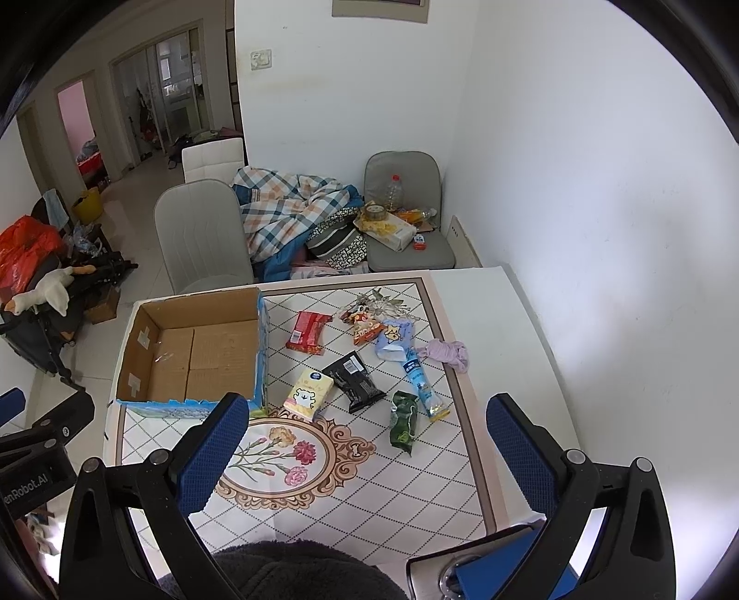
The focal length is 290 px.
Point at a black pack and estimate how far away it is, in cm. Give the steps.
Position in the image: (354, 381)
Opposite edges: (338, 359), (369, 406)
Apparent size = sqrt((369 - 338)^2 + (406 - 359)^2) = 56 px
Actual size: about 11.6 cm
Distance from the camera = focal length * actual size / apparent size = 290 * 11.6 / 56 = 60.1 cm
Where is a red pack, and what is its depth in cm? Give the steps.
Position in the image: (308, 331)
Opposite edges: (303, 352), (314, 312)
Apparent size = sqrt((314 - 303)^2 + (352 - 312)^2) = 41 px
Actual size: about 9.3 cm
Distance from the camera = focal length * actual size / apparent size = 290 * 9.3 / 41 = 65.8 cm
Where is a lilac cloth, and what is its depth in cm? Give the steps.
Position in the image: (448, 353)
Opposite edges: (426, 344), (469, 360)
Apparent size = sqrt((469 - 426)^2 + (360 - 344)^2) = 46 px
Actual size: about 10.1 cm
Distance from the camera = focal length * actual size / apparent size = 290 * 10.1 / 46 = 63.7 cm
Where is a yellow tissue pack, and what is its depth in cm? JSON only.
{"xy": [308, 393], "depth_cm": 50.9}
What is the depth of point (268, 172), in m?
1.155
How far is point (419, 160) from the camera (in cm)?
118.1
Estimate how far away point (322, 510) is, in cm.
42.1
